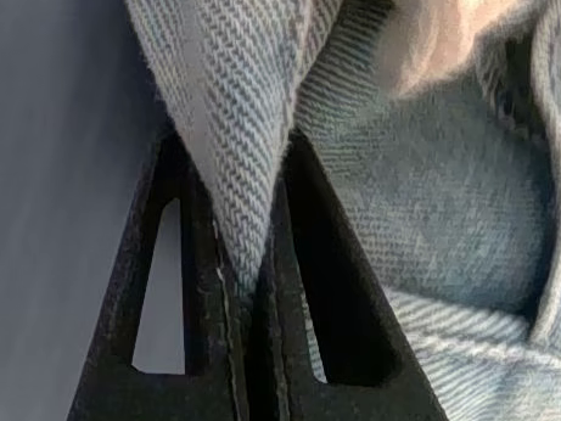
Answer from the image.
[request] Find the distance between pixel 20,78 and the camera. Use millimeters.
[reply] ~120 millimeters
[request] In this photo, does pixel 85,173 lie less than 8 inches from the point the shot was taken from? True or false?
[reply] True
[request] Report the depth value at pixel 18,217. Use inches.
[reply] ~5.1 inches
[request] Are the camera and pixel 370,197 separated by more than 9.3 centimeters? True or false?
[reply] True
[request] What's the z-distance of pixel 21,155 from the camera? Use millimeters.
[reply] ~125 millimeters
